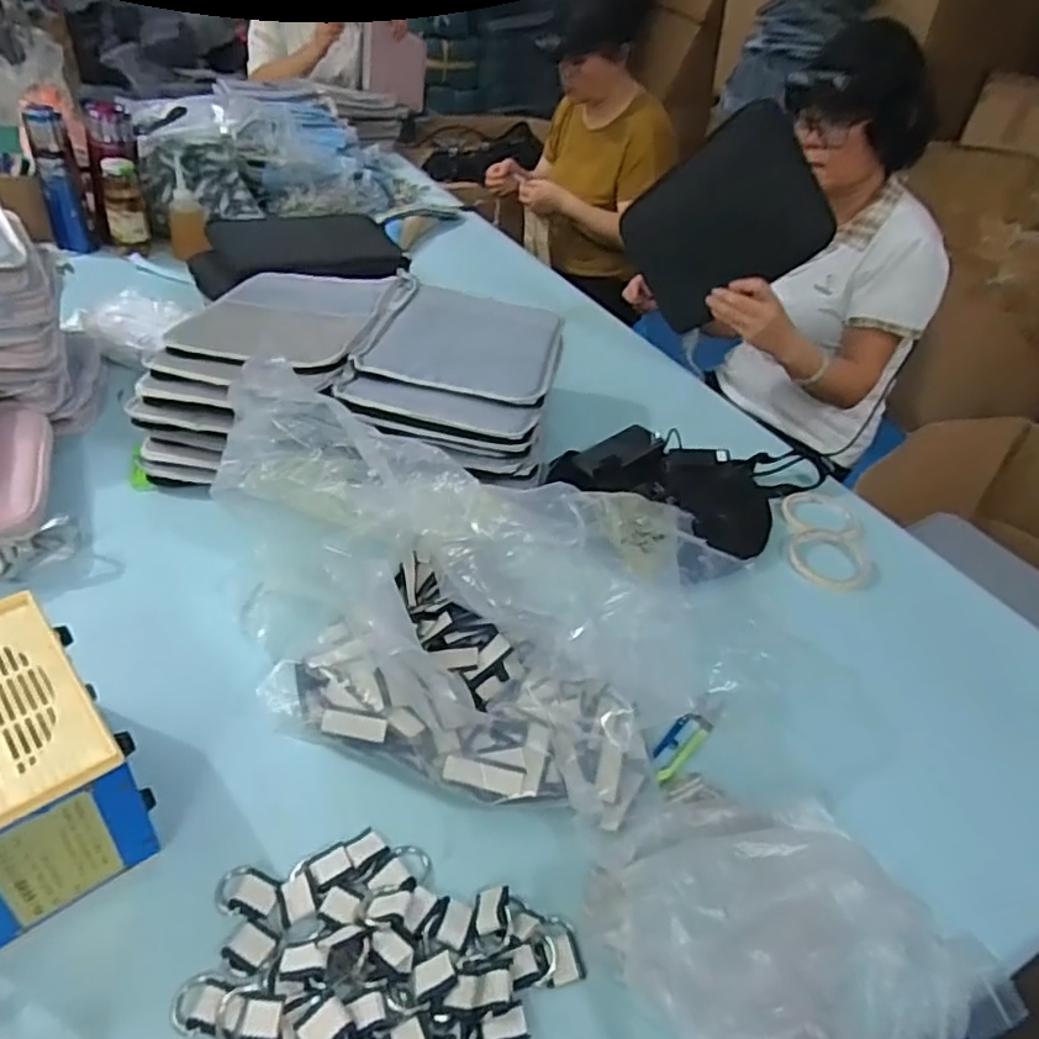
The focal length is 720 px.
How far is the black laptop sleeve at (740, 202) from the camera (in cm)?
106.5
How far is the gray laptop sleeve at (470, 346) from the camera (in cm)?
89.2
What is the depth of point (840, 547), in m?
0.822
